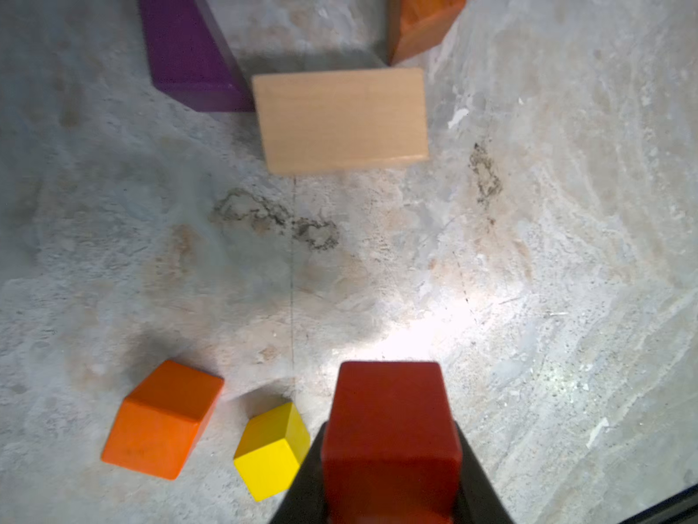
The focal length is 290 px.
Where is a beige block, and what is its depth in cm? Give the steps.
Position in the image: (335, 118)
Edges: (260, 126), (425, 114)
Apparent size = √((425 − 260)² + (126 − 114)²) = 165 px
Real size ≈ 6.0 cm
Depth = focal length × real size / apparent size = 290 × 6.0 / 165 = 10.5 cm
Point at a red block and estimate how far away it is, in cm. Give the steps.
Position in the image: (390, 442)
Edges: (323, 442), (460, 442)
Apparent size = 460 − 323 = 137 px
Real size ≈ 3.1 cm
Depth = focal length × real size / apparent size = 290 × 3.1 / 137 = 6.6 cm
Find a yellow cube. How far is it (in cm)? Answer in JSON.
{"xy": [274, 444], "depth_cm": 13.0}
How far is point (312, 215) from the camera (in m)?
0.137
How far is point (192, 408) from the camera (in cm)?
12.2
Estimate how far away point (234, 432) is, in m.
0.153
